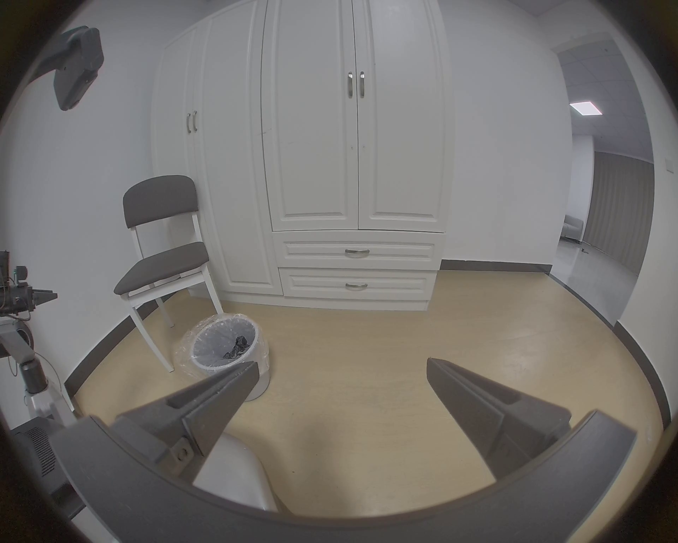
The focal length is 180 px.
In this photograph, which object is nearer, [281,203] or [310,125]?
[310,125]

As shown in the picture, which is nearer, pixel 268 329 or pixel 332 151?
pixel 332 151

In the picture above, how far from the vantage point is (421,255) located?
0.80 metres

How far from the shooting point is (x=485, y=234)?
1226 mm

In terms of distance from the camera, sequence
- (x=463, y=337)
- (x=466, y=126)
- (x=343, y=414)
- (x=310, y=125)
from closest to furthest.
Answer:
(x=343, y=414) → (x=310, y=125) → (x=463, y=337) → (x=466, y=126)

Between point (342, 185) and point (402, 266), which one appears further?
point (402, 266)

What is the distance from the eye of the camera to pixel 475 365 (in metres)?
0.61

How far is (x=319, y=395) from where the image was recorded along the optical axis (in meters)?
0.57

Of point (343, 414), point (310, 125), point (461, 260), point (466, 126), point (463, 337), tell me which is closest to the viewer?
point (343, 414)

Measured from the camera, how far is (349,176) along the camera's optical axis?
692 millimetres

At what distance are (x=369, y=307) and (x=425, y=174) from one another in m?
0.70

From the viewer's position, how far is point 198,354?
454mm

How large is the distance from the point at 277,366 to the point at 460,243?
150.1cm

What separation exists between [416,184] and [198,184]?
1.04 m

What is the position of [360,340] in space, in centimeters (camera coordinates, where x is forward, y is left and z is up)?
(80.2, -10.1, -31.1)

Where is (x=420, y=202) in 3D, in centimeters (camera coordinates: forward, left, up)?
(70.5, -34.4, 29.2)

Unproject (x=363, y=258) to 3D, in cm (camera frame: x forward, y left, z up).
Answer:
(83.4, -11.8, 5.8)

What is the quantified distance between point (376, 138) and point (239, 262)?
2.925 ft

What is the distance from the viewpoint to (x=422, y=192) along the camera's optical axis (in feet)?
2.25

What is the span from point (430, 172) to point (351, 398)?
35.71 inches

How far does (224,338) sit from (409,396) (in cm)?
68.7

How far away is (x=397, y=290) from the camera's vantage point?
90.3cm

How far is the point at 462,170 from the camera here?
1051mm
